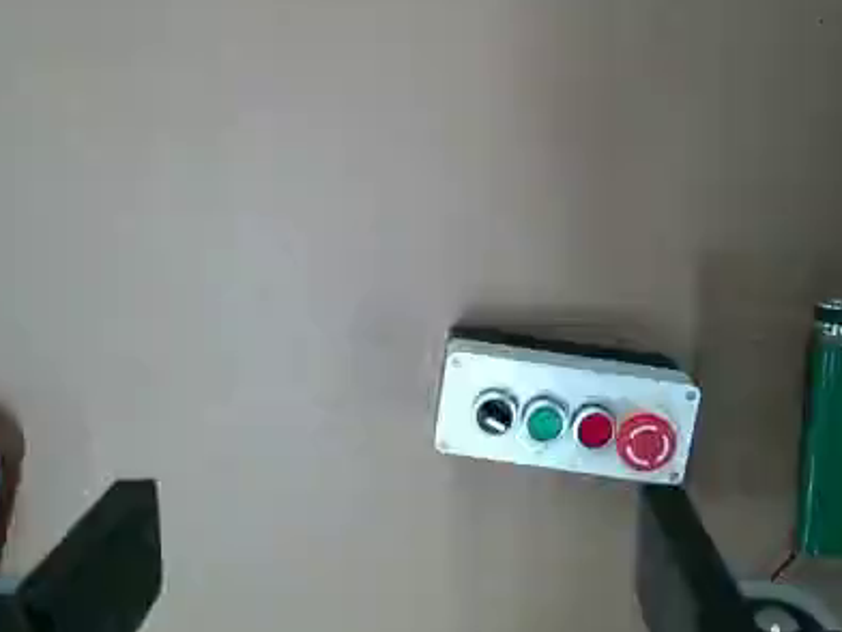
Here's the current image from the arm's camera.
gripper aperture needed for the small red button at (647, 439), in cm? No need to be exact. roughly 4 cm
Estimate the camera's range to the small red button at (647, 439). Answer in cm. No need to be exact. It's 54 cm away.
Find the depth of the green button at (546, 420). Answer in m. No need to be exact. About 0.54 m from the camera.
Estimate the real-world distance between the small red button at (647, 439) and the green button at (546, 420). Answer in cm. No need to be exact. Roughly 7 cm.
